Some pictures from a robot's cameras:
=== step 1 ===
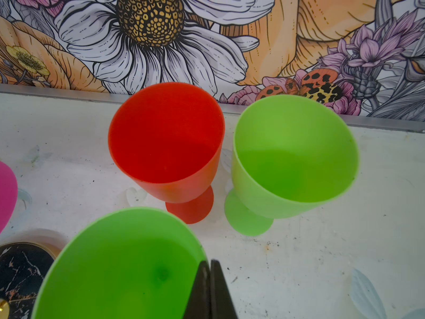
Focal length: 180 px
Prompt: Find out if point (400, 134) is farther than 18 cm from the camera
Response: Yes.

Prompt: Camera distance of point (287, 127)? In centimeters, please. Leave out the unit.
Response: 16.4

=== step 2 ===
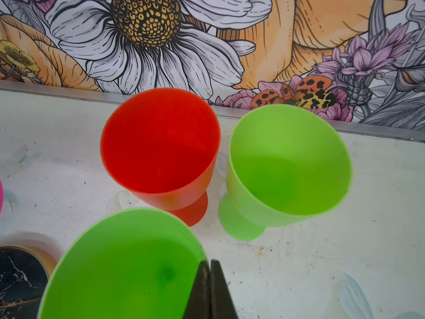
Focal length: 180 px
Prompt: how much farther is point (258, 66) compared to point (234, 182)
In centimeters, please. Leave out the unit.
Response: 18.3

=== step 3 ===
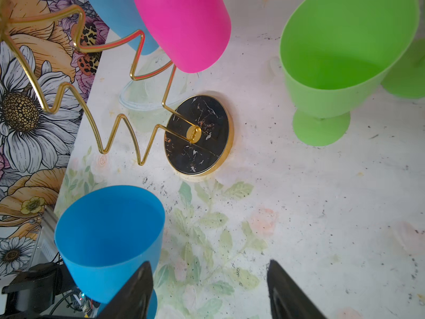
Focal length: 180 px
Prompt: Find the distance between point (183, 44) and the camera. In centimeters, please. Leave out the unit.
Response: 18.7

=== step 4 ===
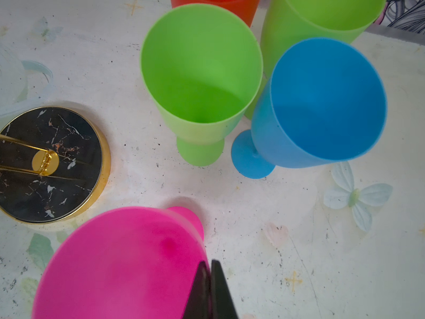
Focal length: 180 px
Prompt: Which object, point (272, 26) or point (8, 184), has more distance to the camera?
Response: point (8, 184)

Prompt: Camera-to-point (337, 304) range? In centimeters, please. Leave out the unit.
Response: 25.5

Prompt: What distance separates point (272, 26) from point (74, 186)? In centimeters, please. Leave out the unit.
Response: 29.1

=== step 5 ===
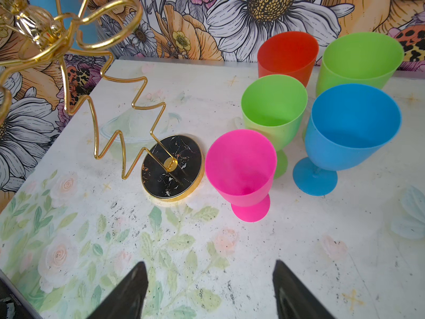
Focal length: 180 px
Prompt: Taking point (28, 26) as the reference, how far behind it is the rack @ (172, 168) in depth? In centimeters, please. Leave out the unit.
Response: 24.6

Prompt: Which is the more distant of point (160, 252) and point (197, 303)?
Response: point (160, 252)

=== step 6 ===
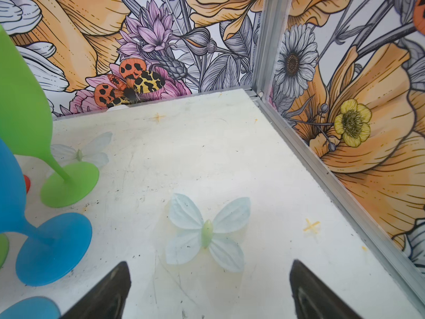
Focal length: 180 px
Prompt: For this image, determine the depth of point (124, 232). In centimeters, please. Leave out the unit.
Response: 20.4

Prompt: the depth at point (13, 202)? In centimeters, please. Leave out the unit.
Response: 13.1

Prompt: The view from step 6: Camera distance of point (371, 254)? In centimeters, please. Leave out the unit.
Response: 18.9

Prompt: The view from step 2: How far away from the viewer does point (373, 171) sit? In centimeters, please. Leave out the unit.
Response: 31.3

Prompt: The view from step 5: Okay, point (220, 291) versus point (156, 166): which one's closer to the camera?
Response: point (220, 291)

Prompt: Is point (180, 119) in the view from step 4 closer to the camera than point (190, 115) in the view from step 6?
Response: Yes.

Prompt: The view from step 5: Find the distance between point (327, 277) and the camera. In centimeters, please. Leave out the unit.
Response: 27.2

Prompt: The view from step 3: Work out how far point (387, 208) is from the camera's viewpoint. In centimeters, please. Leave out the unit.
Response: 23.0

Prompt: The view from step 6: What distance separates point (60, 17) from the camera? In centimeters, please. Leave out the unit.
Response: 29.5

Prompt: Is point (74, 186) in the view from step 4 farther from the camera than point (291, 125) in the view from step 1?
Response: Yes.

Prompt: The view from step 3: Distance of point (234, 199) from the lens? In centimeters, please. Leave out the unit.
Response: 32.1

